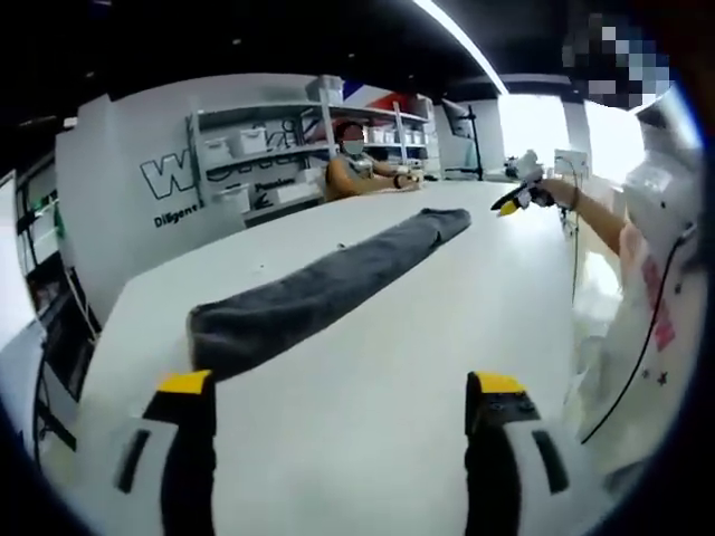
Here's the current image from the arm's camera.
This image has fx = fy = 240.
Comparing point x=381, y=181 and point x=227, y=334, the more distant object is point x=381, y=181.
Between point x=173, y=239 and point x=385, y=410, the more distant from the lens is point x=173, y=239.
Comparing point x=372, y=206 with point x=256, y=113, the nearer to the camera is point x=372, y=206.
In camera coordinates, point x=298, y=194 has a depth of two hundred fifty-one centimetres.
